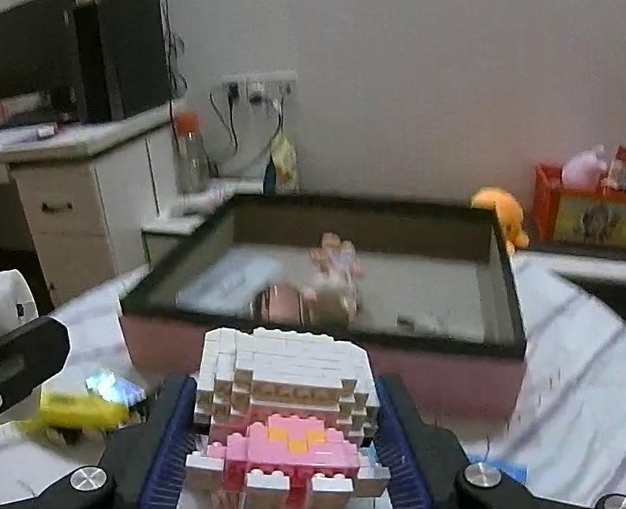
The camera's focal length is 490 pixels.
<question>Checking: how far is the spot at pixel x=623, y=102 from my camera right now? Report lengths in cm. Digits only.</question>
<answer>118</answer>
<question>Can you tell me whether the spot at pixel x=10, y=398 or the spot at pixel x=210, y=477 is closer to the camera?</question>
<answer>spot at pixel x=210, y=477</answer>
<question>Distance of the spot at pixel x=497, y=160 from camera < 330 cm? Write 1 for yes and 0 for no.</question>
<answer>1</answer>
